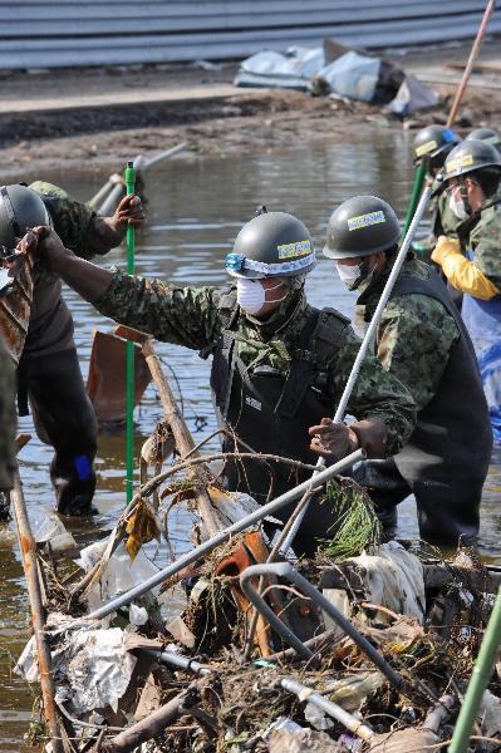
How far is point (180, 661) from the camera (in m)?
4.973
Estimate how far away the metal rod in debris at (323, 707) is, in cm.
456.6
